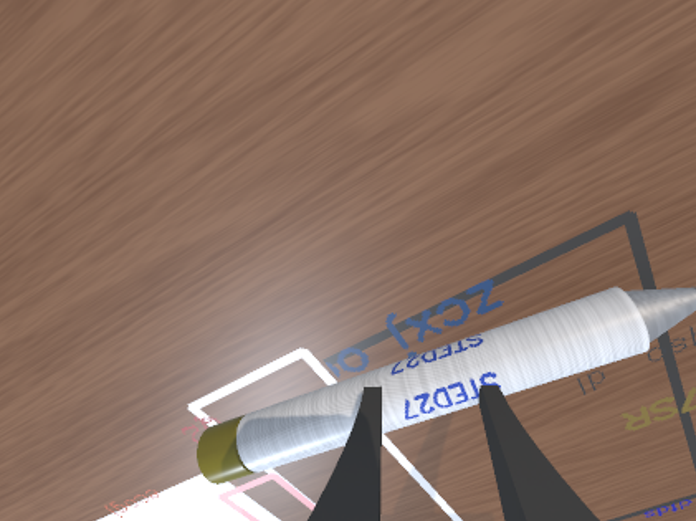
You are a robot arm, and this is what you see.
Operator: Of the surface at (389, 371) and the surface at (445, 37), which has the smaller depth?
Robot: the surface at (445, 37)
Operator: How far does the camera sit from the marker @ (450, 377), in meters?
Robot: 0.095m
Operator: The surface at (442, 430) and the surface at (157, 194): which of them is farther from the lens?
Robot: the surface at (442, 430)
Operator: In this picture, how far from the camera is the surface at (624, 406), in meters?
Robot: 0.115m
Operator: Compute the depth of the surface at (389, 278) in camera coordinates. In meters, please.
Robot: 0.101m
